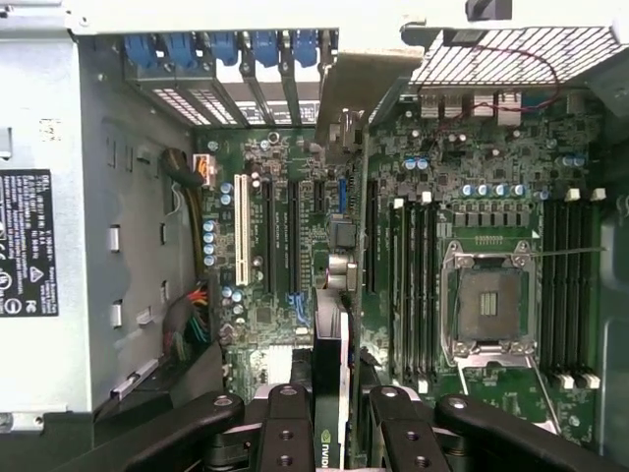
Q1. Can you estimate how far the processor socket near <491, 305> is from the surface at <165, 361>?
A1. around 249 millimetres

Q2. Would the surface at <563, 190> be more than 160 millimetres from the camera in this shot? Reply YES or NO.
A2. YES

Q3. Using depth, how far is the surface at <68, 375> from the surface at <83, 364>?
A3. around 8 millimetres

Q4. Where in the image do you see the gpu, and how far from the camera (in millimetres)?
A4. <332, 383>, 122 millimetres

